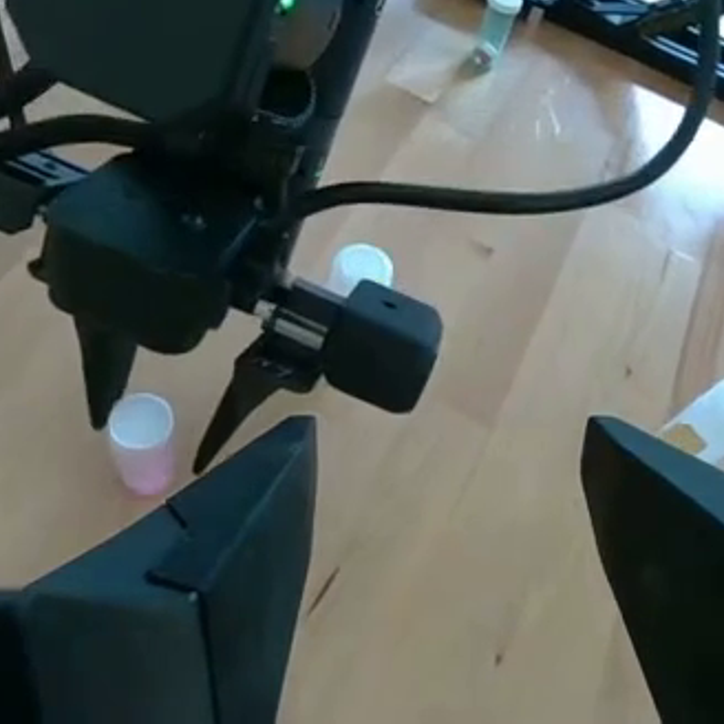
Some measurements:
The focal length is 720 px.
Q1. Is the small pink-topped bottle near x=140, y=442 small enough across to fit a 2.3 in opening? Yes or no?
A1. Yes.

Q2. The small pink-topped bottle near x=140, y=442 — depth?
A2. About 0.301 m.

